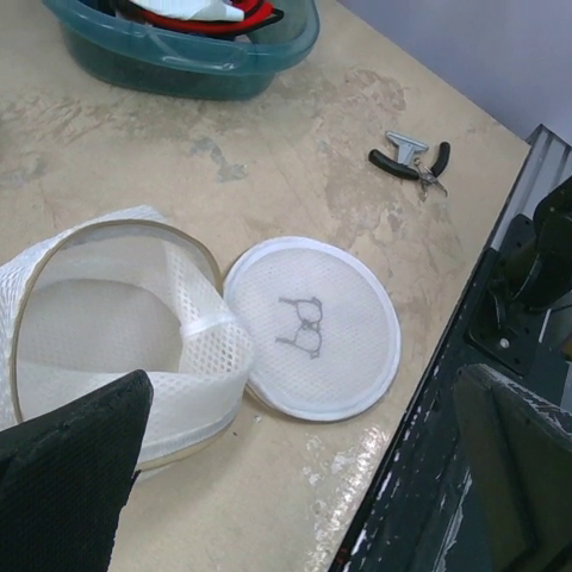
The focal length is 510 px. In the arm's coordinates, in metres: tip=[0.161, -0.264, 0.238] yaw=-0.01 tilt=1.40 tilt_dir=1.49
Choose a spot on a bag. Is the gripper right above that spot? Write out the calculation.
Bag: at (104, 306)
Where the gripper would land: (194, 505)
Error right in the picture ≈ -0.082 m
Error up in the picture ≈ 0.126 m
Picture right, in the arm's axes = (cos(yaw), sin(yaw)) = (cos(-0.01), sin(-0.01)) = (1.000, -0.010)
Picture up, in the arm's axes = (-sin(yaw), cos(yaw)) = (0.010, 1.000)
Move = error right · picture right + error up · picture up = -0.082 · (1.000, -0.010) + 0.126 · (0.010, 1.000) = (-0.081, 0.127) m
Goal = tip + move = (0.161, -0.264) + (-0.081, 0.127) = (0.080, -0.137) m
Distance to move = √((-0.081)² + 0.127²) = 0.151 m
Lined up (within 0.02 m)? 0.151 ≥ 0.02, so no
